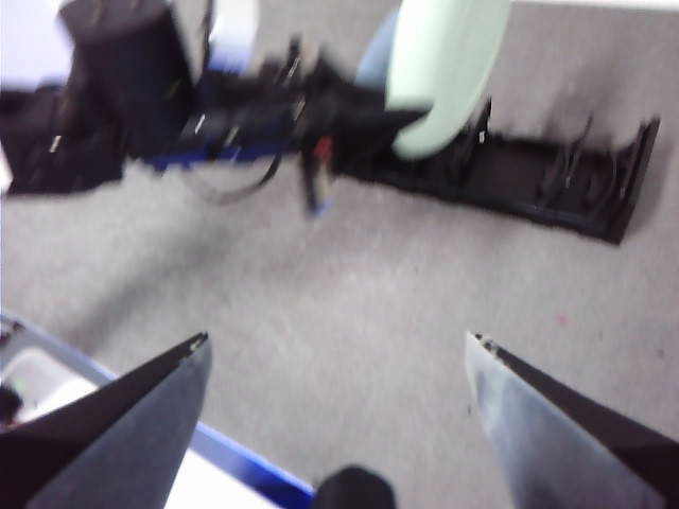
Q1. In this picture, how far from the camera is the surface at (315, 284) (inches)? Round it. Number only.
A1. 23

Q2. When you look at this picture and think about how far things are from the camera, which would you say is nearer, the rack @ (552, 180) or the green plate @ (447, 65)?
A2. green plate

Q3. So how far away from us is the surface at (385, 345) in this picture (inches)? Round it. Number only.
A3. 20

